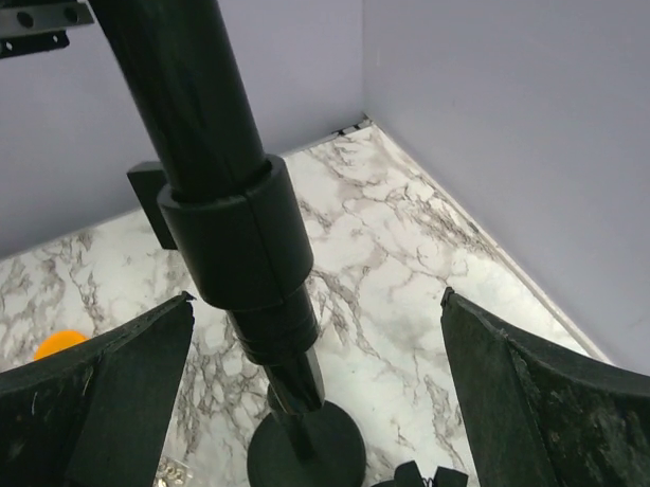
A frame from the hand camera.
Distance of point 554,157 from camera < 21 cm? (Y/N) N
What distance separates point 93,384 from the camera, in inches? ~3.5 in
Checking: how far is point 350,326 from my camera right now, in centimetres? ~47.2 cm
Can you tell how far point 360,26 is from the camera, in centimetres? ~62.0 cm
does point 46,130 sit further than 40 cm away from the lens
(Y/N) Y
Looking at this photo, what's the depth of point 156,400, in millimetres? ~118 mm
